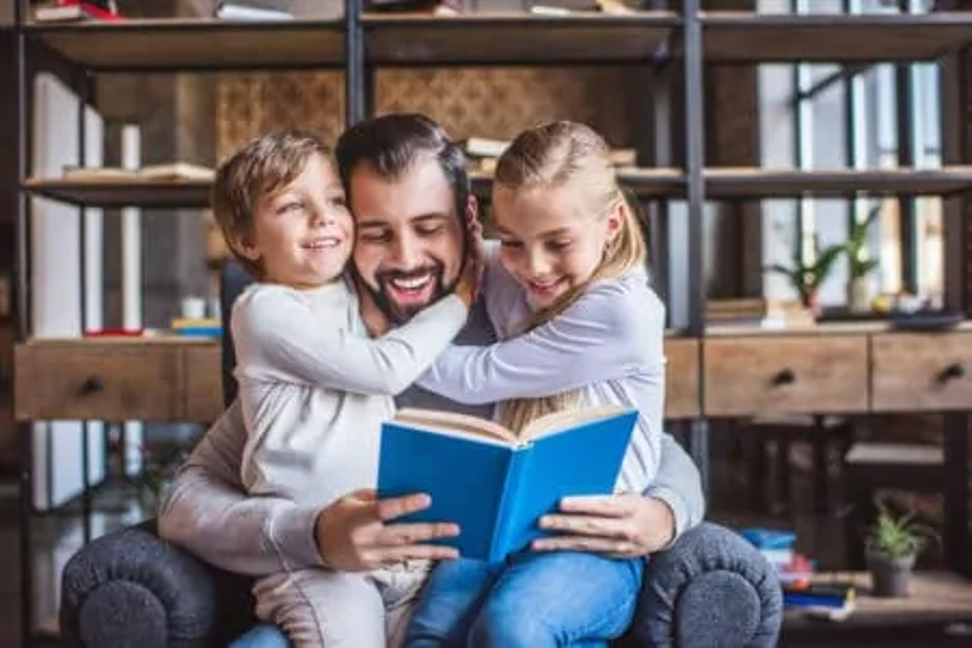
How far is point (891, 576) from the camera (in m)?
3.348
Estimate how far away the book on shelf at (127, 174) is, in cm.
327.3
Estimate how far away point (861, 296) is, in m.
4.238
